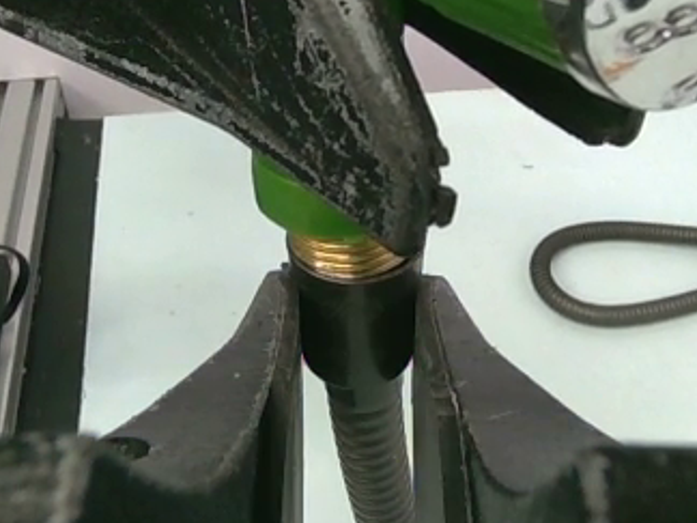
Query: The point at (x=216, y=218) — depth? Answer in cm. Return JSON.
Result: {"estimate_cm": 59.8}
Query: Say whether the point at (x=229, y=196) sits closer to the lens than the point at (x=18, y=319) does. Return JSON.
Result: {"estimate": false}
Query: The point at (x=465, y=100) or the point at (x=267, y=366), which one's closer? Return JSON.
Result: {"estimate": "point at (x=267, y=366)"}
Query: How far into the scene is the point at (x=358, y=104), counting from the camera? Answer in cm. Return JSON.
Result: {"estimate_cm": 7.7}
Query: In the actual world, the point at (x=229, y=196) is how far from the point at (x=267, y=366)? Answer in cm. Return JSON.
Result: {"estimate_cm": 52.2}
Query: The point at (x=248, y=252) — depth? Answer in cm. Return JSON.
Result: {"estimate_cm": 57.7}
